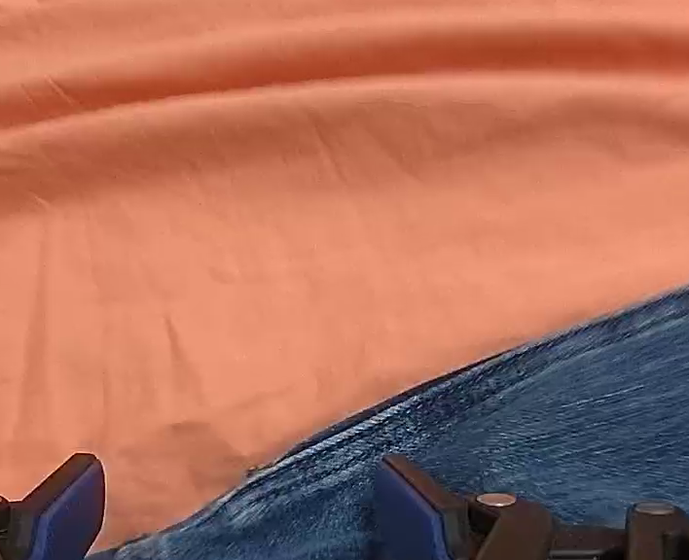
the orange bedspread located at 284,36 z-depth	0.27 m
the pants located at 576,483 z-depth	0.17 m
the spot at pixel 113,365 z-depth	0.21 m
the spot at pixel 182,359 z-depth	0.21 m
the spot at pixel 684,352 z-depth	0.18 m
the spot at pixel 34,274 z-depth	0.24 m
